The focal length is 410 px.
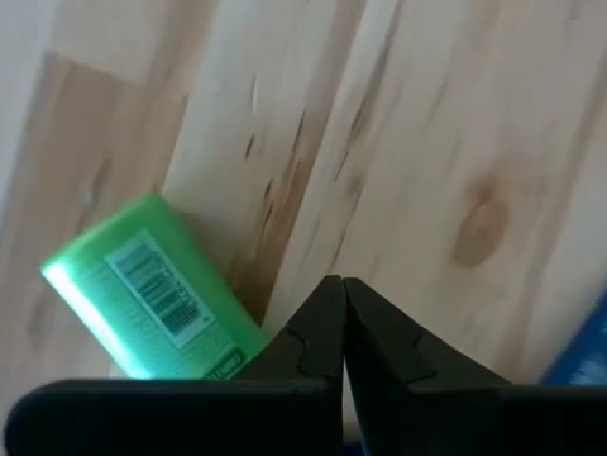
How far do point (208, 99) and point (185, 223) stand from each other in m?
0.041

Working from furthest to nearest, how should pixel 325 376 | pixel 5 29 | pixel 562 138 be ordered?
1. pixel 562 138
2. pixel 5 29
3. pixel 325 376

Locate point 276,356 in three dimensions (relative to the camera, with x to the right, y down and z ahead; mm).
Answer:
(-4, 20, 65)

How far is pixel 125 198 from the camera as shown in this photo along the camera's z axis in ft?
0.430

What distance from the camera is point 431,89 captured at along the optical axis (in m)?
0.141

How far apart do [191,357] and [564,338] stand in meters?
0.142

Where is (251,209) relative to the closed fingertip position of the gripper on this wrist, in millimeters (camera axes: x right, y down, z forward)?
(-28, -26, 28)

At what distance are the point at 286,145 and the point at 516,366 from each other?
0.122 meters

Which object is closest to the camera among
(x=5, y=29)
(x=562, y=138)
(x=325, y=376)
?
(x=325, y=376)

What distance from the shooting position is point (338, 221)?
0.141 metres

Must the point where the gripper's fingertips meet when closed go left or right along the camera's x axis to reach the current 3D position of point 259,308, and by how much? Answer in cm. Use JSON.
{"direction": "left", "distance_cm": 2.5}

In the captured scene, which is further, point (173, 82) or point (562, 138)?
point (562, 138)

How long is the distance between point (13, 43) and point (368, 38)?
0.110 meters

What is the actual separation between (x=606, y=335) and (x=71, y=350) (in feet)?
0.603

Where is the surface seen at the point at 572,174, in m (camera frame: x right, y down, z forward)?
(0.100, -0.020, 0.152)

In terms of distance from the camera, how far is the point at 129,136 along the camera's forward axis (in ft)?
0.423

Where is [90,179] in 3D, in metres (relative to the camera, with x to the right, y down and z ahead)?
(-0.067, -0.015, 0.129)

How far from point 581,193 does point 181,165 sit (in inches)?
5.73

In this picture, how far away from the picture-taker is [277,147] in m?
0.136

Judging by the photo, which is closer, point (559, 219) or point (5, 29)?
point (5, 29)

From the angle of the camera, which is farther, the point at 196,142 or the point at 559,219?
the point at 559,219

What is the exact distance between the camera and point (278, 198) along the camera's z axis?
0.138m

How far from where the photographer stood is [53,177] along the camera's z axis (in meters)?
0.127

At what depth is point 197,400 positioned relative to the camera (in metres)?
0.034

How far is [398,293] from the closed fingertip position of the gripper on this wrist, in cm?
4.5

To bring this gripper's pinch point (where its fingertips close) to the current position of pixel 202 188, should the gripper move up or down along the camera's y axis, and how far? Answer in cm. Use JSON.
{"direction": "up", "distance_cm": 3.3}

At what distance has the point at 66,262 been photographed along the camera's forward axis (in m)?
0.106
